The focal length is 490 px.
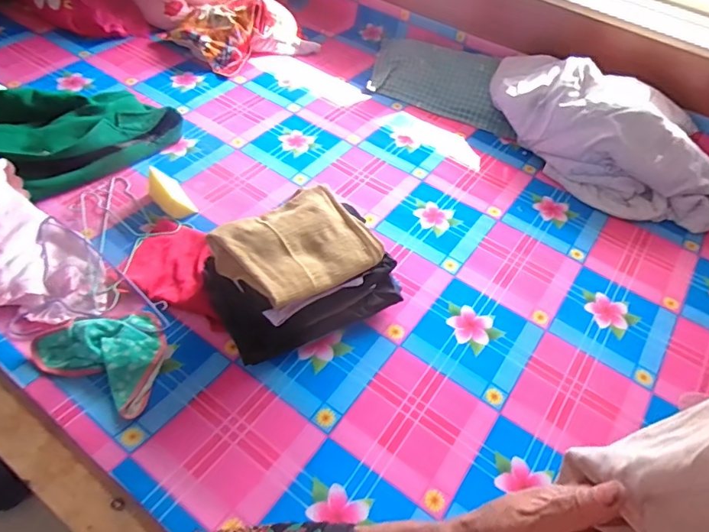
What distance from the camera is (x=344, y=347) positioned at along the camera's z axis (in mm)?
1018

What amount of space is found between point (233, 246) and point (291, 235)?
112mm

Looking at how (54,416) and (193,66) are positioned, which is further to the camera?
(193,66)

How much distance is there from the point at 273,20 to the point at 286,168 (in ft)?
2.10

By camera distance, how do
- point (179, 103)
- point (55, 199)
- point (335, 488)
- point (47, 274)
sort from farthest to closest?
point (179, 103) → point (55, 199) → point (47, 274) → point (335, 488)

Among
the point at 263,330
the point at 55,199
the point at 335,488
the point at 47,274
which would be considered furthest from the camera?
the point at 55,199

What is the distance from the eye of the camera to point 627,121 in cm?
129.4

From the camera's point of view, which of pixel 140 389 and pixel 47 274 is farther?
pixel 47 274

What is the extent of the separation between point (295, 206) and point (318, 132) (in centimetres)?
53.9

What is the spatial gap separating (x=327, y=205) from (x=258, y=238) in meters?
0.16

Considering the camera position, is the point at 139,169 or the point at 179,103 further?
the point at 179,103

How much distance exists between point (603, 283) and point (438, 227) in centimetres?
41.3

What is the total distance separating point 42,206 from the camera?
49.98 inches

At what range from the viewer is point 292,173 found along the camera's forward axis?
1349 millimetres

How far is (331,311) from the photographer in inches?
39.51

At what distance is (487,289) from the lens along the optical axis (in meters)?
1.15

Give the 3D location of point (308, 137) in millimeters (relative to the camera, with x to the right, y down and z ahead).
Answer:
(-136, -374, 1435)

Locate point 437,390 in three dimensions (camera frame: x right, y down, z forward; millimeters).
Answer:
(164, 249, 985)

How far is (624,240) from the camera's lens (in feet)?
4.33

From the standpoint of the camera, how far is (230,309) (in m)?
0.96

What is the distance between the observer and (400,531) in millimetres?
364

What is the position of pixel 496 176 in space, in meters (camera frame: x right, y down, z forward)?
(0.406, -0.254, 1.417)

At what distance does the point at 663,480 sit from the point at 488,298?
86.2 cm
